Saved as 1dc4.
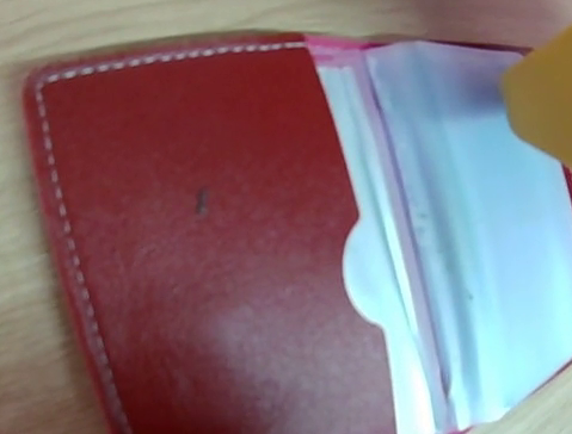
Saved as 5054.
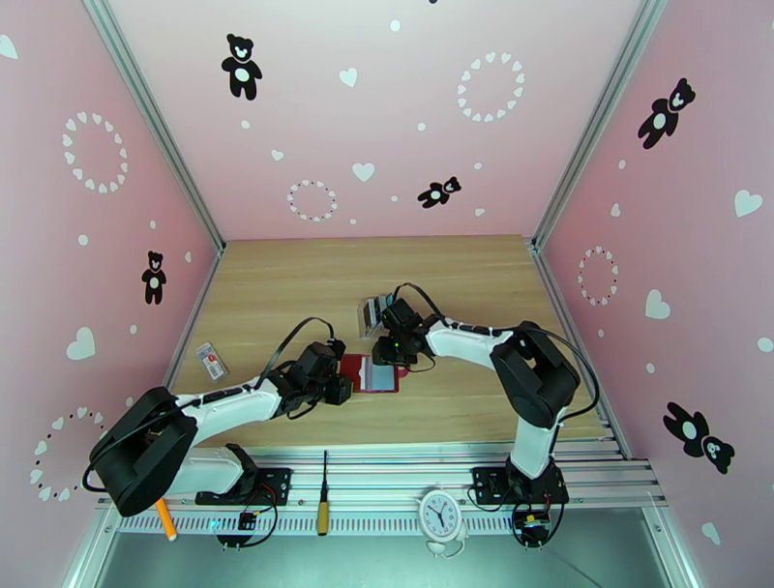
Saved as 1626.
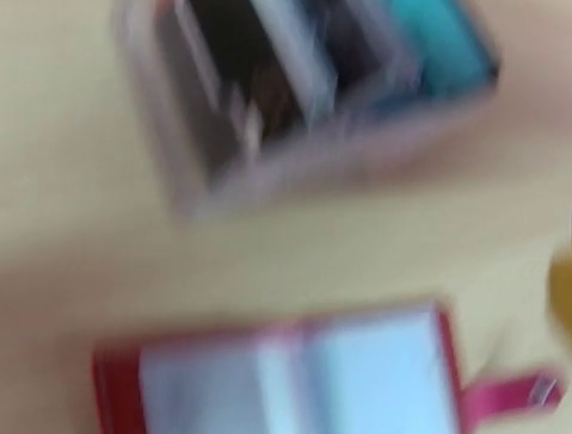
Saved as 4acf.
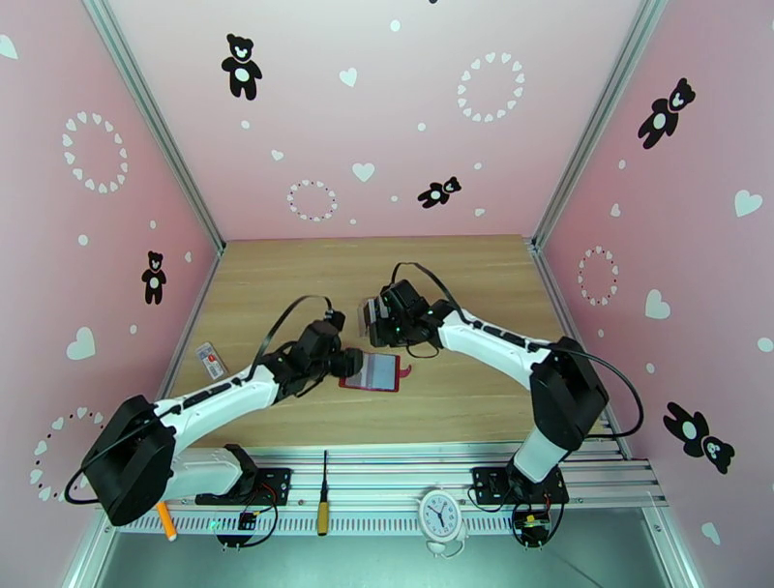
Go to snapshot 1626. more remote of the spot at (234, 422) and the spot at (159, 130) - The spot at (159, 130)
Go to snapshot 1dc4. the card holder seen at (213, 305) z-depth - 9.0 cm
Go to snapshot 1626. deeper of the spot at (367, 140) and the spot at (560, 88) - The spot at (560, 88)
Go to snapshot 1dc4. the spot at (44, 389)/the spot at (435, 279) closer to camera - The spot at (44, 389)
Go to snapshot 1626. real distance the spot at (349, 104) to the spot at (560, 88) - 26.8 cm
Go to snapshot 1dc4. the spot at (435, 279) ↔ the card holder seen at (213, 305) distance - 5.4 cm
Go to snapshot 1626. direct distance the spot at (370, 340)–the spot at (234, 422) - 6.5 cm
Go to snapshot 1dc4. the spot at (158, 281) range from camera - 8.6 cm
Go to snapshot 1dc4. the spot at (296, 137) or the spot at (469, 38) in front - The spot at (296, 137)
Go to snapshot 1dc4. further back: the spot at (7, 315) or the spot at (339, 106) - The spot at (339, 106)
